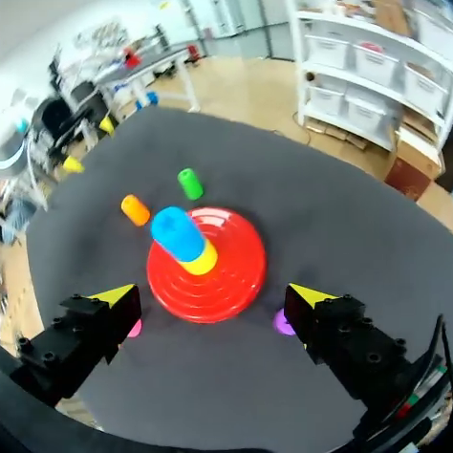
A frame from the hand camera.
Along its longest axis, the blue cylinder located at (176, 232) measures 2.5 in.
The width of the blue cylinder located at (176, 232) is 1.5 in.
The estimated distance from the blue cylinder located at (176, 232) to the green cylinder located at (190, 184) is 6.5 in.
